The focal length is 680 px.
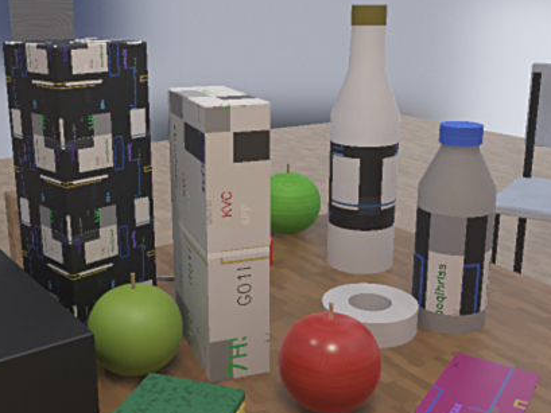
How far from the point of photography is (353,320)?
398mm

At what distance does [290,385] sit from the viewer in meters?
0.39

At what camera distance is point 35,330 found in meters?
0.38

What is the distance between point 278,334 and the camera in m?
0.50

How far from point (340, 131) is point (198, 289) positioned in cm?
21.6

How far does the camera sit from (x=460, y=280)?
48.7 centimetres

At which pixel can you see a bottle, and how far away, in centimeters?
(364, 152), 57.7 centimeters

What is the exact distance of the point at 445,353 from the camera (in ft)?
1.55

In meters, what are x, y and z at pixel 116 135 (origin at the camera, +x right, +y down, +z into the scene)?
(-0.106, -0.048, 0.451)

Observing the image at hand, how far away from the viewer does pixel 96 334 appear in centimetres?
41.7

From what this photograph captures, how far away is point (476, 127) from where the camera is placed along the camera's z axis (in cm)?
47.2

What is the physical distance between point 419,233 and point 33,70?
0.29m

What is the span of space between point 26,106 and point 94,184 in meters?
0.07

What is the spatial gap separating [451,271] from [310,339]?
15.0cm

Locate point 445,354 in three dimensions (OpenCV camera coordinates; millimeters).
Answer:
(115, 101, 471)
